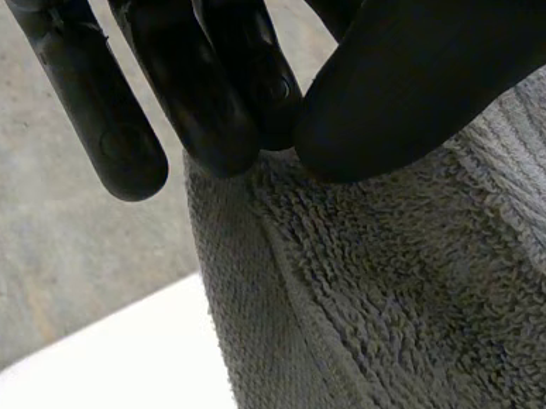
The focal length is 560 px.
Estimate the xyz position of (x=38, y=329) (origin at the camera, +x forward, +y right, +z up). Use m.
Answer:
(0.559, -0.232, -0.123)

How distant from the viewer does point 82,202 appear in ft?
1.788

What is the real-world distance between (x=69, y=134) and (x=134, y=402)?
0.264 meters

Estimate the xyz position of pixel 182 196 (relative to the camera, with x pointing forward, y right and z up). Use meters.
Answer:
(0.560, -0.090, 0.008)

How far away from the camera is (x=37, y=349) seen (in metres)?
0.561

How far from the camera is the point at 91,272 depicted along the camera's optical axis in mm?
558

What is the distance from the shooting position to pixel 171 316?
504mm

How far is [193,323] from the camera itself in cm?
47.5

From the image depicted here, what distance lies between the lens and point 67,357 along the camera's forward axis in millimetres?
514

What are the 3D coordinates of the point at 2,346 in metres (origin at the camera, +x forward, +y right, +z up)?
(0.556, -0.266, -0.139)

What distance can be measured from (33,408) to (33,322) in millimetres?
121

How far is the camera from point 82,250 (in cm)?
55.3

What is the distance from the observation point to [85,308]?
22.16 inches

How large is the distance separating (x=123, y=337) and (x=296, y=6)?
0.357 m

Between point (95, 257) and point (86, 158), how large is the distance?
0.098m

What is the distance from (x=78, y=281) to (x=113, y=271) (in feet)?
0.115

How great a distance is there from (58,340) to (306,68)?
370 mm

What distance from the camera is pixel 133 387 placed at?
1.372 ft
